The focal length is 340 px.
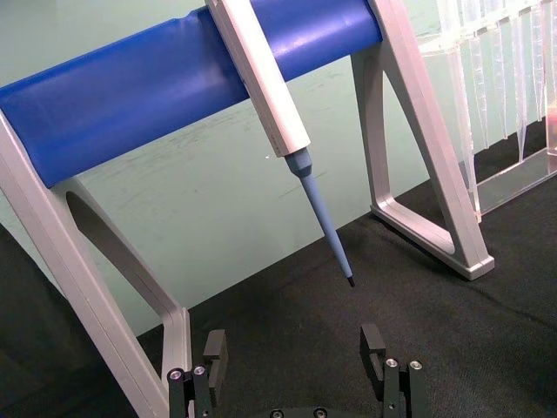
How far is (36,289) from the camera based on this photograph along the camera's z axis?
1.789 ft

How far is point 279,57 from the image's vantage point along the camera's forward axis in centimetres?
23.7

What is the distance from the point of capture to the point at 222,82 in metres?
0.234

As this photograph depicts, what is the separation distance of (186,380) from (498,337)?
226 millimetres

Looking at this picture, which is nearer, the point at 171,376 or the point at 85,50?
the point at 171,376

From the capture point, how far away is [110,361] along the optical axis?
24.2cm

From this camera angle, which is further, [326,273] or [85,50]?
[85,50]

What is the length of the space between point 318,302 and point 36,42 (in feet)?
1.831

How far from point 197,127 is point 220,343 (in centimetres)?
53.3

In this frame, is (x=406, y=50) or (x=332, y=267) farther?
(x=332, y=267)

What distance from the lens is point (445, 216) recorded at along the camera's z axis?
29.1cm

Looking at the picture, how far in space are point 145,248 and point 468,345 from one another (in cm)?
58.5

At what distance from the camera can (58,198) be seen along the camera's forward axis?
9.25 inches

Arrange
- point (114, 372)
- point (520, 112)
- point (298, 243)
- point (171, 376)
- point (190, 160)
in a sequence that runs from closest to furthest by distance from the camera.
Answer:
point (171, 376) → point (114, 372) → point (520, 112) → point (190, 160) → point (298, 243)

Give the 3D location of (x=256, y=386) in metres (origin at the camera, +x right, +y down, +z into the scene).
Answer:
(-0.020, 0.151, 0.282)

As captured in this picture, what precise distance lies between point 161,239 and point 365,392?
52.8 centimetres

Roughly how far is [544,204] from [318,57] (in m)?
0.278

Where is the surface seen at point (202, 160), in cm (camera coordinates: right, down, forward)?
(-14.9, -8.3, 66.1)

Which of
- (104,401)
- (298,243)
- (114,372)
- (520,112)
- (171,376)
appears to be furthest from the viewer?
(298,243)

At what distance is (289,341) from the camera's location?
31.0 centimetres

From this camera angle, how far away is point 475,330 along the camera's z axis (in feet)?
0.847

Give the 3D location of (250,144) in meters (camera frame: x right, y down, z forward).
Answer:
(-0.059, -0.118, 0.682)

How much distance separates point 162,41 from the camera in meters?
0.227
